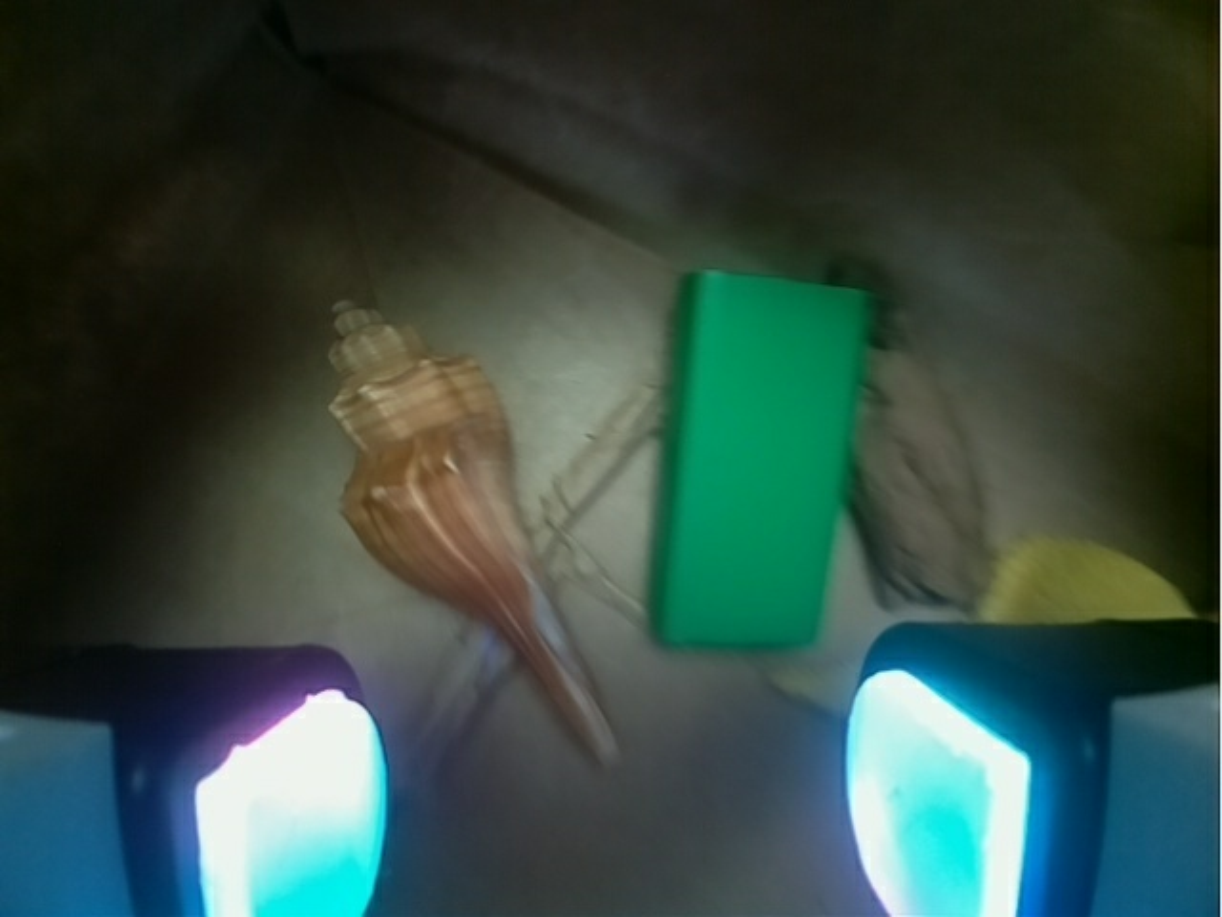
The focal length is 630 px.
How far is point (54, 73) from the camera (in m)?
0.08
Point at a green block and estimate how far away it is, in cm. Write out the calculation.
Location: (770, 348)
Opposite edges: (738, 645), (776, 279)
Size in the image = √((776 - 738)² + (645 - 279)²) = 368 px
True size ≈ 6.0 cm
Distance from the camera = focal length · true size / size in the image = 630 · 6.0 / 368 = 10.3 cm
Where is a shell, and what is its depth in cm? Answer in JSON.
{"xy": [430, 507], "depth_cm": 8.8}
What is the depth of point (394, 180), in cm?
12.2
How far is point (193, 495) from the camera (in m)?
0.12
